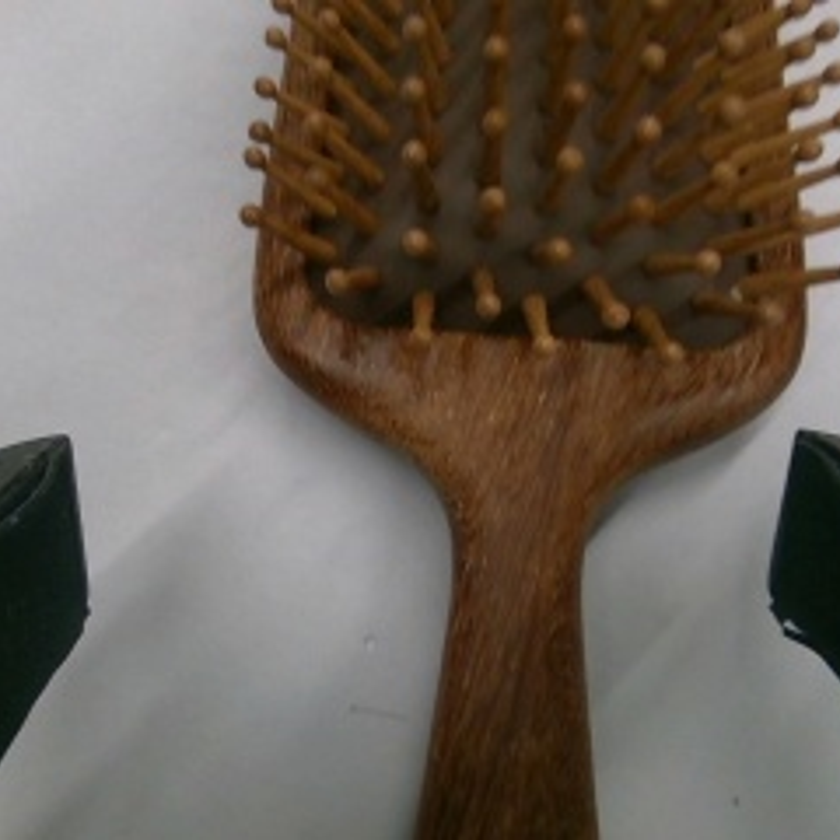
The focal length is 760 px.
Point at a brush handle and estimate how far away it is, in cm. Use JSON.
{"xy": [509, 778], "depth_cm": 9.0}
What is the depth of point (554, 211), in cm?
10.2
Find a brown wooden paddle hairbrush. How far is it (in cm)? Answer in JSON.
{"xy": [533, 225], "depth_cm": 10.4}
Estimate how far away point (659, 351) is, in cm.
10.6
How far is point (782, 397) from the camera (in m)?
0.121
